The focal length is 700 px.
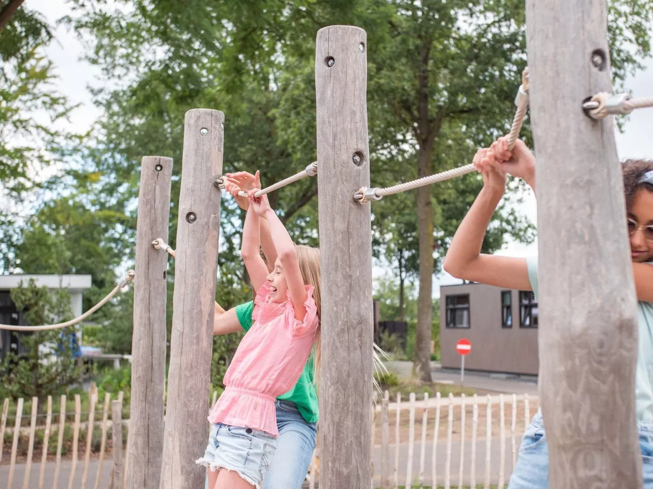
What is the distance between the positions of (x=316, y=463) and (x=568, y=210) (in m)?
6.20

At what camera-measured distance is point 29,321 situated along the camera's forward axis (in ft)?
41.6

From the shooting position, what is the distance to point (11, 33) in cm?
1011

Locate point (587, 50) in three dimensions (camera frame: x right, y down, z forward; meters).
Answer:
(0.59, -0.44, 1.57)

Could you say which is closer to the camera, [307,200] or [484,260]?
[484,260]

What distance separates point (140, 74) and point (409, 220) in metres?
16.6

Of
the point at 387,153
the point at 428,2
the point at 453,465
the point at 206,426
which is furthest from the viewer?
the point at 387,153

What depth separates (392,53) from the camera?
16.6m

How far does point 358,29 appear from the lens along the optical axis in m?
2.94

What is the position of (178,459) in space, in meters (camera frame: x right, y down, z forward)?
(-0.78, 1.13, 3.69)

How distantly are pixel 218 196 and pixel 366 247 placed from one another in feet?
4.58

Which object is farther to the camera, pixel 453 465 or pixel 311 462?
pixel 453 465

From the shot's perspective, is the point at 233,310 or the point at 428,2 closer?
the point at 233,310

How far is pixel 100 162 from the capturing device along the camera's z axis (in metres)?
24.7

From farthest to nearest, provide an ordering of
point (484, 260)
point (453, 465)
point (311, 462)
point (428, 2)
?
1. point (428, 2)
2. point (453, 465)
3. point (311, 462)
4. point (484, 260)

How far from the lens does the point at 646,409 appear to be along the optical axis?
178 cm

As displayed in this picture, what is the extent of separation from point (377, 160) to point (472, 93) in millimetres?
3596

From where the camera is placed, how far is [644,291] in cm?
180

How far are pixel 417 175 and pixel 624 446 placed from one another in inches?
691

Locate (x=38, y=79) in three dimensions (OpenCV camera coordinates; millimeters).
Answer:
(-8481, -4876, 20745)

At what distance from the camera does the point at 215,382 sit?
10.5 m

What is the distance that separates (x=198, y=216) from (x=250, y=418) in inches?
51.6

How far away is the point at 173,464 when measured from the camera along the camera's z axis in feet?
12.2
